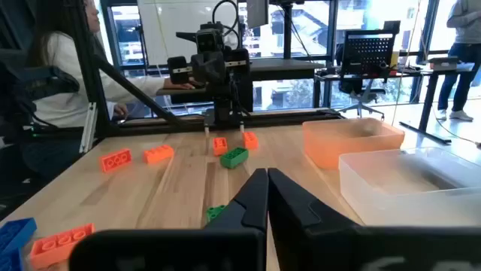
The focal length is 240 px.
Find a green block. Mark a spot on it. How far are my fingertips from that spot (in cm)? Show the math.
Where the fingertips would meet: at (269, 177), depth ≈ 10.9 cm
Green block: at (236, 156), depth ≈ 52.1 cm
Forward = object depth − fingertip depth = 52.1 − 10.9 = 41.2 cm
Right of the fingertips ≈ -3.0 cm
Down from the fingertips ≈ 2.7 cm
Straight-line distance = √(forward² + right² + down²) = √(41.2² + (-3.0)² + 2.7²) = 41.4 cm
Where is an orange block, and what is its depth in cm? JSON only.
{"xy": [113, 161], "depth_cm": 52.6}
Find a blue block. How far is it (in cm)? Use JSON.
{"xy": [17, 230], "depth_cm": 32.1}
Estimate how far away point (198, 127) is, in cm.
74.8
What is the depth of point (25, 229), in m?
0.327
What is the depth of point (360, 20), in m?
3.443
